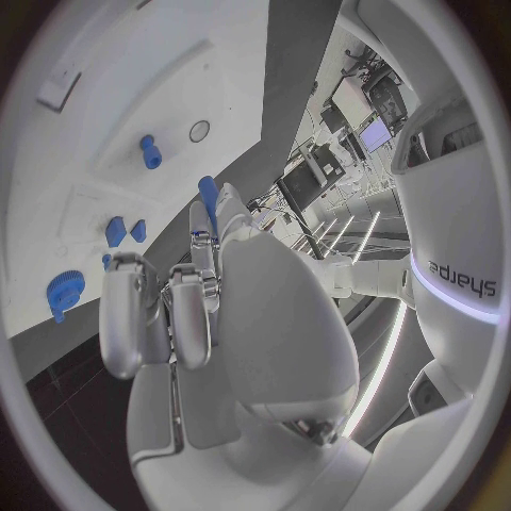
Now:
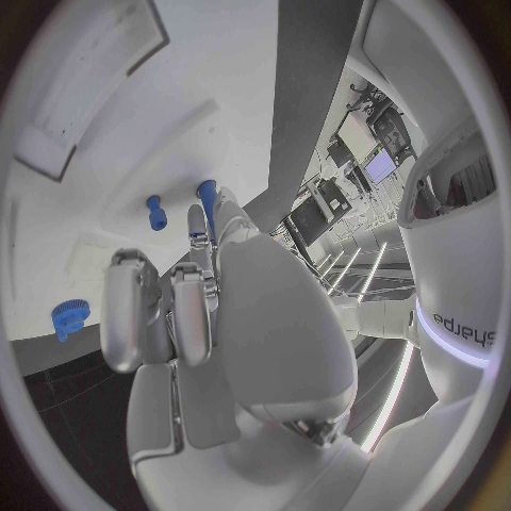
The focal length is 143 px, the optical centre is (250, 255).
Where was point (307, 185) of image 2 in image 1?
[299, 149]
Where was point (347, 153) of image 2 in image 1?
[341, 119]
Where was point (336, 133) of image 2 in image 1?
[330, 98]
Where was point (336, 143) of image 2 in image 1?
[330, 108]
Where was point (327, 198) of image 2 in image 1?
[320, 163]
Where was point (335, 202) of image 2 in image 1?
[329, 167]
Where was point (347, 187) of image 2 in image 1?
[341, 154]
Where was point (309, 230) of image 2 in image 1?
[302, 195]
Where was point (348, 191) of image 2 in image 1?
[342, 158]
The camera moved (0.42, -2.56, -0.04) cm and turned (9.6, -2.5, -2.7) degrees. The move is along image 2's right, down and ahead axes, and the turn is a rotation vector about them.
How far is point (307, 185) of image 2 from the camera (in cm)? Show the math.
Match in image 1: (299, 149)
Lens distortion: too large to triangulate
Depth by eye ≈ 118.1 cm
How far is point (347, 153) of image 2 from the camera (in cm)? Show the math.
Match in image 1: (341, 119)
Lens distortion: too large to triangulate
Depth by eye ≈ 179.3 cm
